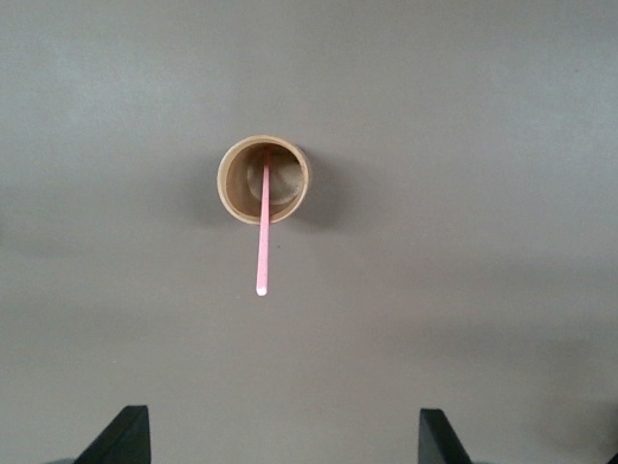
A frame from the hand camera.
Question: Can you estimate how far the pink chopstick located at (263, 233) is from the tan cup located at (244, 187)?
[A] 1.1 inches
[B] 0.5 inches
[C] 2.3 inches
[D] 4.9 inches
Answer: D

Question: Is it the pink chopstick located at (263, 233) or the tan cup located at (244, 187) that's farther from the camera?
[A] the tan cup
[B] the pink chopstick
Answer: A

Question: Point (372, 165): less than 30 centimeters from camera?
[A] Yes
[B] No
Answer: B

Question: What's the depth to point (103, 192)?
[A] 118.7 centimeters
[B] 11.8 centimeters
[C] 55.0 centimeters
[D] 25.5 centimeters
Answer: C

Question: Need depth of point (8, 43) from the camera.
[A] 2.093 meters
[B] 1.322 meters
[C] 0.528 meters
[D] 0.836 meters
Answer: C

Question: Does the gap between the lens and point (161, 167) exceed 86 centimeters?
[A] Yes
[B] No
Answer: B

